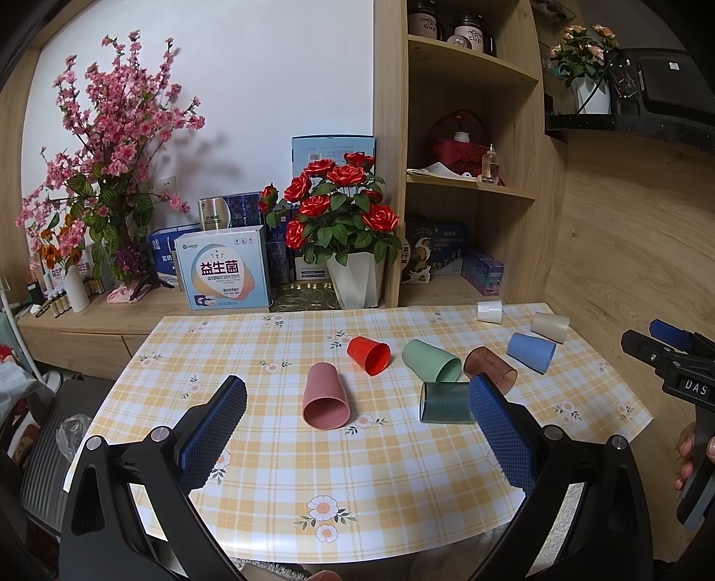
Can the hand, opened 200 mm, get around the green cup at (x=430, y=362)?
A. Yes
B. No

A. Yes

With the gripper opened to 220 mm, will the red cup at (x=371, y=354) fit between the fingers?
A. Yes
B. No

A. Yes

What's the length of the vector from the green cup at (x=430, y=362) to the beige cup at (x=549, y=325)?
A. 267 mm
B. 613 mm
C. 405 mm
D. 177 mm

C. 405 mm

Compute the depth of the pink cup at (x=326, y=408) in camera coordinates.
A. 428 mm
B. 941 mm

A. 428 mm

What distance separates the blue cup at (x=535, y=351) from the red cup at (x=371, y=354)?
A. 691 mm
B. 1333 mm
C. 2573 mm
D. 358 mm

D. 358 mm

